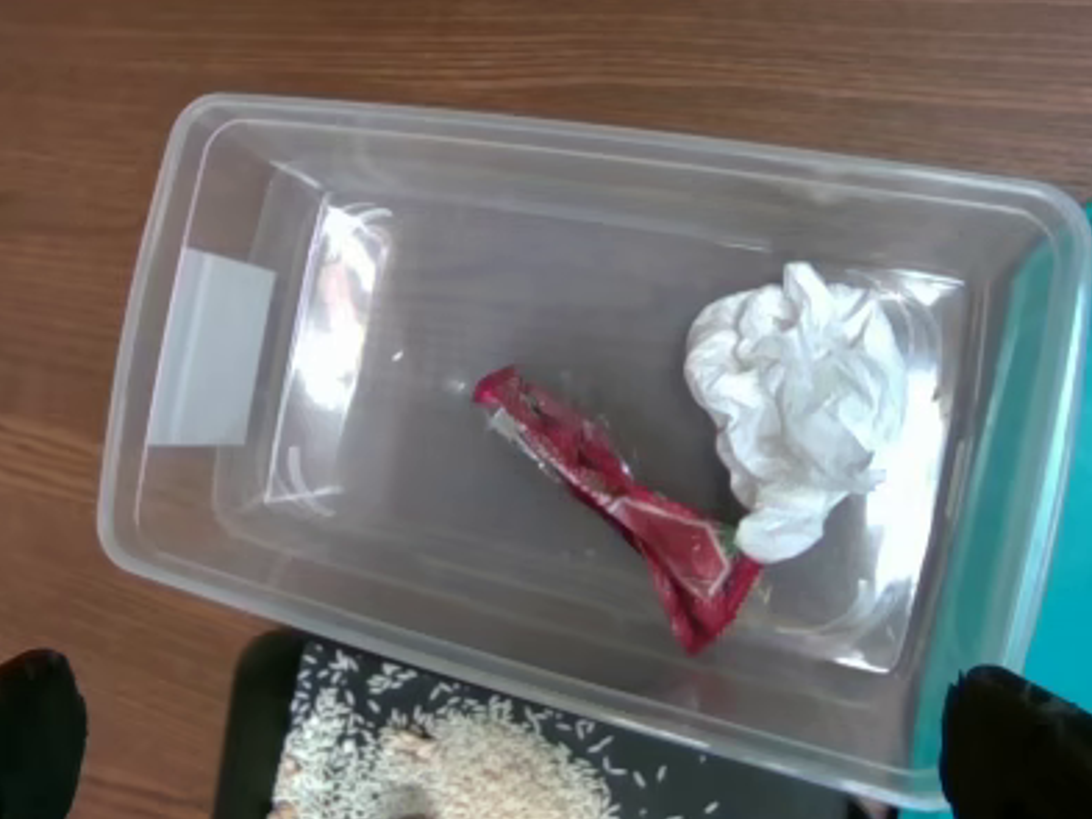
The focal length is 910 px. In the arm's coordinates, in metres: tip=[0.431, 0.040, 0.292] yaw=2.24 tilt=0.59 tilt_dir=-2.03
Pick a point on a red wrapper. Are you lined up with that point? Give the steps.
Red wrapper: at (701, 576)
Going straight down, the gripper lands at: (703, 518)
Offset right in the picture ~ -0.001 m
Offset up in the picture ~ -0.024 m
Picture right, in the arm's axes = (cos(yaw), sin(yaw)) = (cos(2.24), sin(2.24)) = (-0.620, 0.784)
Picture up, in the arm's axes = (-sin(yaw), cos(yaw)) = (-0.784, -0.620)
Move = offset right * picture right + offset up * picture up = -0.001 * (-0.620, 0.784) + (-0.024) * (-0.784, -0.620) = (0.019, 0.014) m
New position = tip + move = (0.431, 0.040) + (0.019, 0.014) = (0.450, 0.054) m
Length of the move = sqrt(0.019**2 + 0.014**2) = 0.024 m
Lined up (within 0.02 m)? 0.024 >= 0.02, so no
